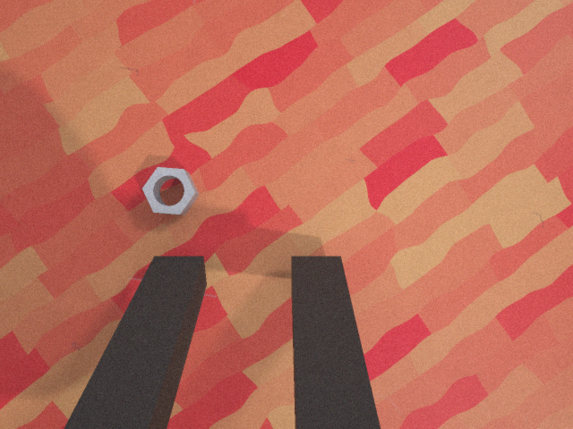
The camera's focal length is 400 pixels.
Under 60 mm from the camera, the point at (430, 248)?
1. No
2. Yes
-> 1
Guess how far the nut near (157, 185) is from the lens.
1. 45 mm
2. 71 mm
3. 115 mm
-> 3
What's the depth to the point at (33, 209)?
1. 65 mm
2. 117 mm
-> 2
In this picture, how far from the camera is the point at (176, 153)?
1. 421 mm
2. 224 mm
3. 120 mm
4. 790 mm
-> 3
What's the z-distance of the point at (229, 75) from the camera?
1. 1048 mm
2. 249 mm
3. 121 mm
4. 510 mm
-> 3
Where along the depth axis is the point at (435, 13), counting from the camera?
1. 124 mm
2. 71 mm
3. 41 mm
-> 1
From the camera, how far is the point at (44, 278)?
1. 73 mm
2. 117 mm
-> 2
